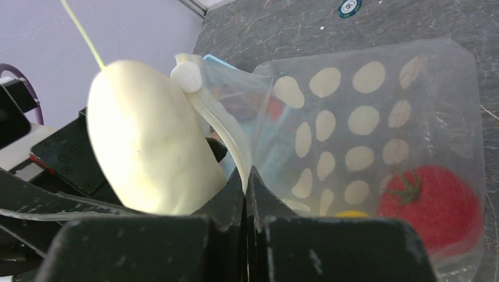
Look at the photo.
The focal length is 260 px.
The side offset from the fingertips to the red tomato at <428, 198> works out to 0.203m to the right.
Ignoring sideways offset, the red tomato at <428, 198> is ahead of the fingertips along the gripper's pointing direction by 0.048m.
